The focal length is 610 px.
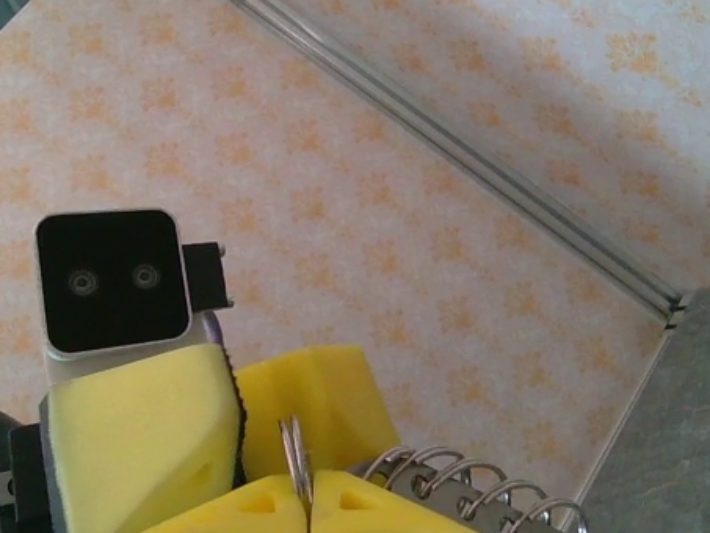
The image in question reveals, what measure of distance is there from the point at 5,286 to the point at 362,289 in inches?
17.70

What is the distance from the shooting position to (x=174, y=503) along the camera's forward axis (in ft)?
0.31

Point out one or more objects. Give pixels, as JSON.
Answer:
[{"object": "keyring", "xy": [293, 449]}]

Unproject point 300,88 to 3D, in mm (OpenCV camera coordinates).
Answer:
(-77, -247, 848)

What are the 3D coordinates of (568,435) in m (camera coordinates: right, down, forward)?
(0.280, 0.222, 0.823)

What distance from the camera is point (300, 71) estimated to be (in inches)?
33.58

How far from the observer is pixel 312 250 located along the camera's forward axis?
0.81 m

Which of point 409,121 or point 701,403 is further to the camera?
point 409,121

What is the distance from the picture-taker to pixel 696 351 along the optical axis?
721mm

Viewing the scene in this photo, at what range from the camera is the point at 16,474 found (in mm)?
149

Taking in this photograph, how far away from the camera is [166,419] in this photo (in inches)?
3.87

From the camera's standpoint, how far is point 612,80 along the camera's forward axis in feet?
2.06

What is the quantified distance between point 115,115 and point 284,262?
0.30 metres

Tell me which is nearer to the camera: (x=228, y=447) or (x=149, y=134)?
(x=228, y=447)

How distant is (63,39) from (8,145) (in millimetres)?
162

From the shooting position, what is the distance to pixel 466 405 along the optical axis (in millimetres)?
809

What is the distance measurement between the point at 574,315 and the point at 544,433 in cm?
16.4

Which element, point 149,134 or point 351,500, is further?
point 149,134
